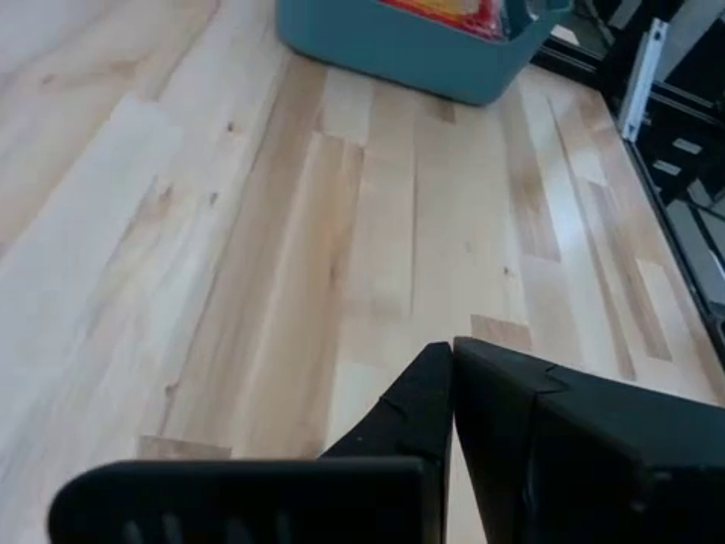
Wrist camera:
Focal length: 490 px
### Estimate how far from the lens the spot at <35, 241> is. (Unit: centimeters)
It's about 26.9 centimeters away.

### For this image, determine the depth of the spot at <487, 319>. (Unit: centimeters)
33.0 centimeters from the camera.

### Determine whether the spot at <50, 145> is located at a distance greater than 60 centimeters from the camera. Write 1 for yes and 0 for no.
0

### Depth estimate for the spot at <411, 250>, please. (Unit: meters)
The camera is 0.351 meters from the spot at <411, 250>.

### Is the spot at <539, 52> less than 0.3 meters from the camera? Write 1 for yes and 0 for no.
0

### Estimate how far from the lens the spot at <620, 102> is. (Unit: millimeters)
I'd estimate 630 millimeters.

